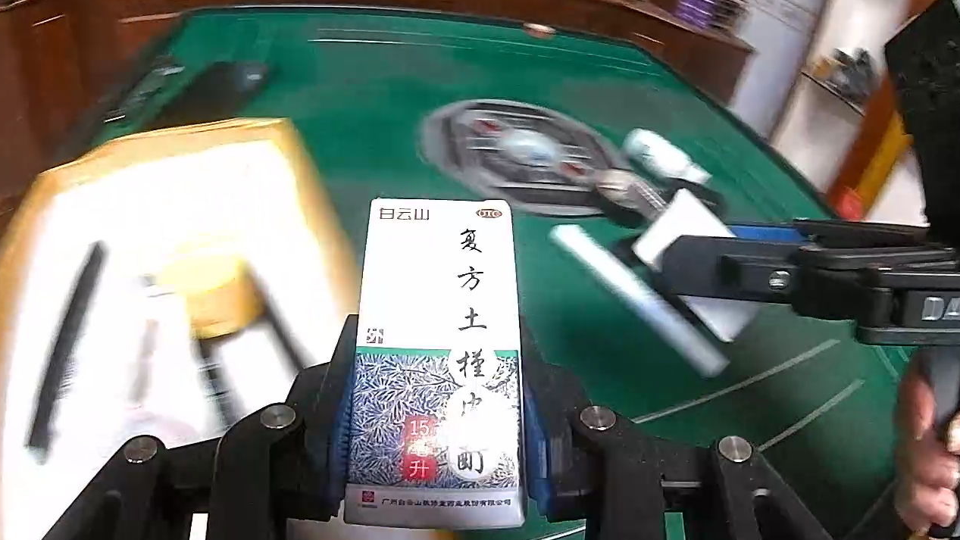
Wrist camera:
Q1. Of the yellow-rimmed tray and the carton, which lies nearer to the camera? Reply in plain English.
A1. Looking at the yellow-rimmed tray and the carton, the camera sits closer to the carton.

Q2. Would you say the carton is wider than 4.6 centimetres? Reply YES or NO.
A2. NO.

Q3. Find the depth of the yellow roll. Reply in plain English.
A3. The z-distance from the camera to the yellow roll is 21.5 centimetres.

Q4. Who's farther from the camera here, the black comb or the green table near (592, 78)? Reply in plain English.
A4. Seen from the camera, of the black comb and the green table the further one is the green table.

